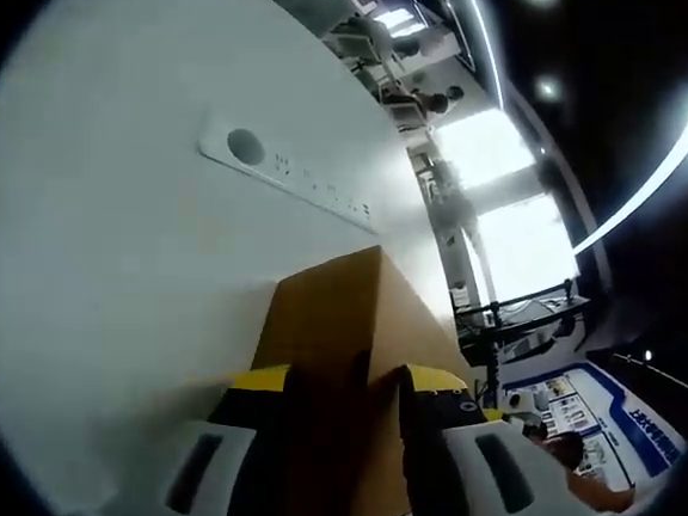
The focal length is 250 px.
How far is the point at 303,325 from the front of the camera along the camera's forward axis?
147mm

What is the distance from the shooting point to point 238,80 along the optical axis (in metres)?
0.24

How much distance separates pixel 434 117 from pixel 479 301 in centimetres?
189.3

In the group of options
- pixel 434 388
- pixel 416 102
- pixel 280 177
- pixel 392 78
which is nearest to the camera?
pixel 434 388

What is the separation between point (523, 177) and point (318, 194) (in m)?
4.70

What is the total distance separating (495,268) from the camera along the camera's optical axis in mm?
3644

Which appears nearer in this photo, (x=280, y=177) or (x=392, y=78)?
(x=280, y=177)

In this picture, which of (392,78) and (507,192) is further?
(507,192)

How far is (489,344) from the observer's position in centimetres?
69.9

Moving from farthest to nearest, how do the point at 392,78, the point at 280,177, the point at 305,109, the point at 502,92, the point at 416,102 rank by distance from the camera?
the point at 502,92 → the point at 392,78 → the point at 416,102 → the point at 305,109 → the point at 280,177

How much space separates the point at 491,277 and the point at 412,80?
4.29 meters

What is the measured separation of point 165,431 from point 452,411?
0.16 meters

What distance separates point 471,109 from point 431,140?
1.25 metres

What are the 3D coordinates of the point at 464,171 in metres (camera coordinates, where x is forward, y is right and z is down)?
(3.931, 2.132, -1.539)

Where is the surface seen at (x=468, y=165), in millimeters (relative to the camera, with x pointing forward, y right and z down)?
(3900, 2233, -1657)

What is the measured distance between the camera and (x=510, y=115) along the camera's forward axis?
3502mm

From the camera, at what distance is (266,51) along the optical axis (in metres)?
0.32

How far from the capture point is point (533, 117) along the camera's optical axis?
123.00 inches

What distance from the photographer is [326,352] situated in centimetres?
12.3

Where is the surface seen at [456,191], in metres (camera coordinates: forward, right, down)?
(3.853, 1.905, -1.120)

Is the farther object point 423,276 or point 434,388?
point 423,276

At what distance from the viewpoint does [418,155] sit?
3742mm

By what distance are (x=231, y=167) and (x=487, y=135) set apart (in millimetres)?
5029
